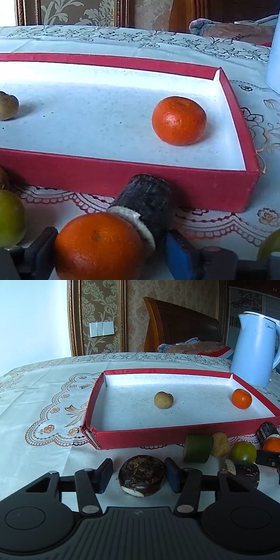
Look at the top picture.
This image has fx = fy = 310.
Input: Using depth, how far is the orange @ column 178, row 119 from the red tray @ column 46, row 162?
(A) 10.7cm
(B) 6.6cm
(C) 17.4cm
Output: A
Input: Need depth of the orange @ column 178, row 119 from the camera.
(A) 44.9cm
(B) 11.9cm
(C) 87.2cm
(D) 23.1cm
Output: D
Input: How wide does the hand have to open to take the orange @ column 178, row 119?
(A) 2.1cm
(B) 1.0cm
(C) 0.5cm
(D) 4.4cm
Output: D
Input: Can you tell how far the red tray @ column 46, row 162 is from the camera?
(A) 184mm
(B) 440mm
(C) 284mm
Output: A
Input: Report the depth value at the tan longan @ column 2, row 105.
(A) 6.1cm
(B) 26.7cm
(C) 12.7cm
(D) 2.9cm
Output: B
